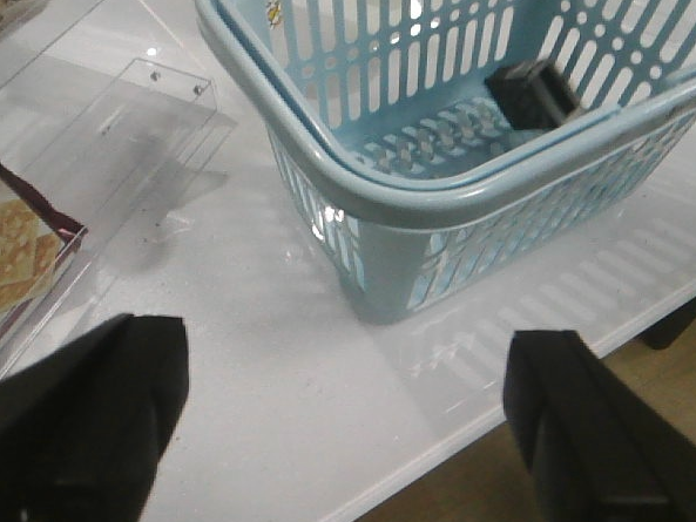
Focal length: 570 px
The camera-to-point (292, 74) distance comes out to 0.413 metres.
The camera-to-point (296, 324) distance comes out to 0.405 metres.
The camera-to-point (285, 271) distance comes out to 0.428 metres.
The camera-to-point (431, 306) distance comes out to 0.410 metres.
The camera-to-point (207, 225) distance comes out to 0.451 metres.
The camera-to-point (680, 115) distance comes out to 0.285 metres.
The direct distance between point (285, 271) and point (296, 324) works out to 0.044 metres.
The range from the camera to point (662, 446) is 0.077 metres.
